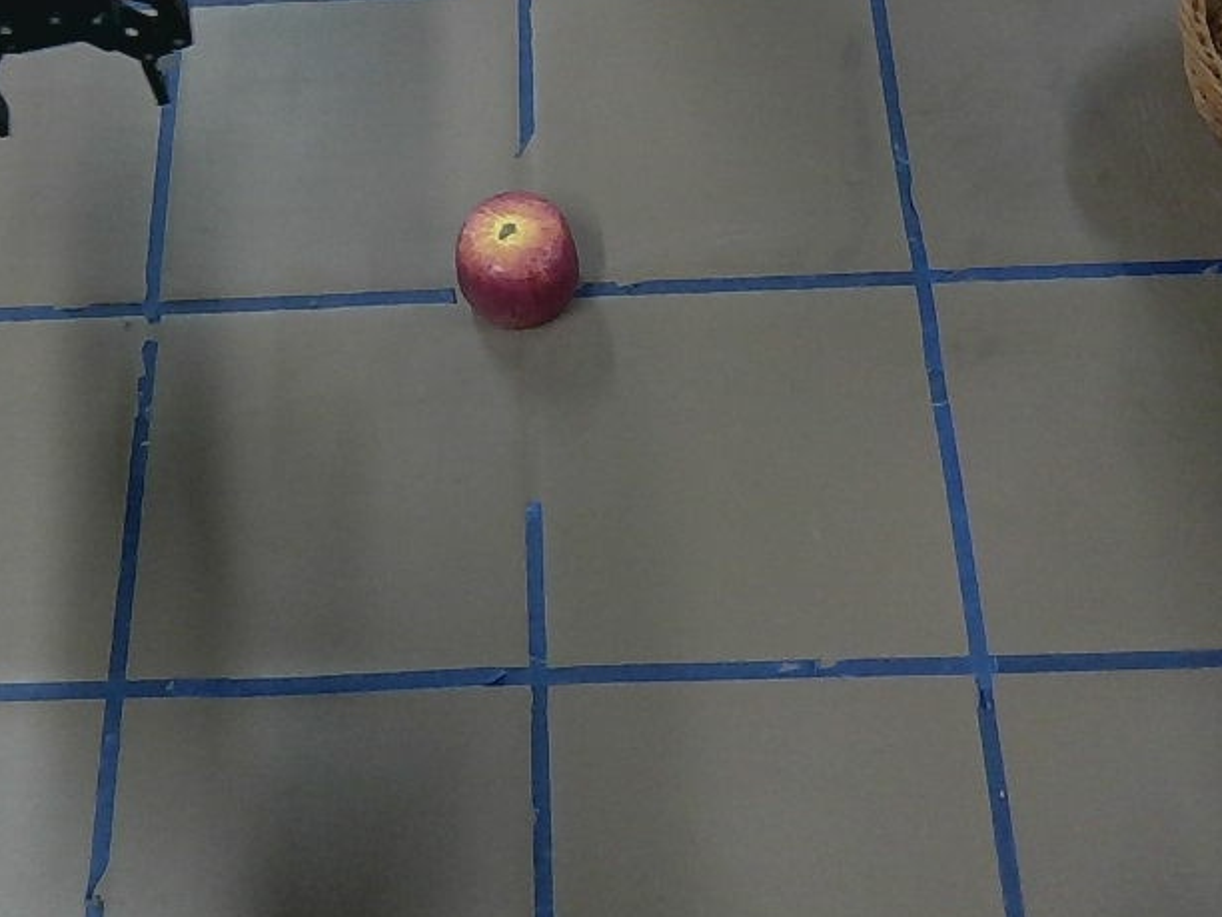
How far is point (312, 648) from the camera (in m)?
0.800
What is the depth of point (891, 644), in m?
0.780
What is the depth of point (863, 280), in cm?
87.2
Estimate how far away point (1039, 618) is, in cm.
78.3
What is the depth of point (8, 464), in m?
0.860
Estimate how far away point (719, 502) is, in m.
0.823
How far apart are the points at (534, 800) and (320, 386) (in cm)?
27.7
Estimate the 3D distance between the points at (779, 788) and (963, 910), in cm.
10.8
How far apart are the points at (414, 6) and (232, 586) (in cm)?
42.3
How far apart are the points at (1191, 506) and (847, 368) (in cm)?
20.7
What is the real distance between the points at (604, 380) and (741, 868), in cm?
28.7
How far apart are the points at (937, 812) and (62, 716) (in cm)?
48.5
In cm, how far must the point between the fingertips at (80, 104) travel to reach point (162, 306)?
15.6
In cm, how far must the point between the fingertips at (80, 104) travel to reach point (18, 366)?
18.8
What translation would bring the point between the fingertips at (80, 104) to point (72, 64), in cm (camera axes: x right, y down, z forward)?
-6.1, -5.6, 18.5
